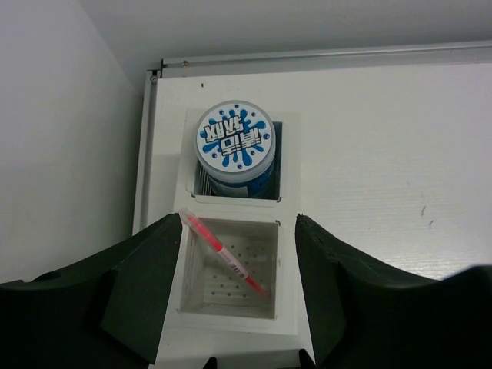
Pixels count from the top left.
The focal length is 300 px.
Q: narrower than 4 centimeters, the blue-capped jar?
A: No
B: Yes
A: A
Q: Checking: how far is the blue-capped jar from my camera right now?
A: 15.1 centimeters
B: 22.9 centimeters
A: B
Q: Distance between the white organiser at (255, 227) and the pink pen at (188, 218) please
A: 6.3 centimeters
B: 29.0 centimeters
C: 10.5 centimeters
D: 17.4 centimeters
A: A
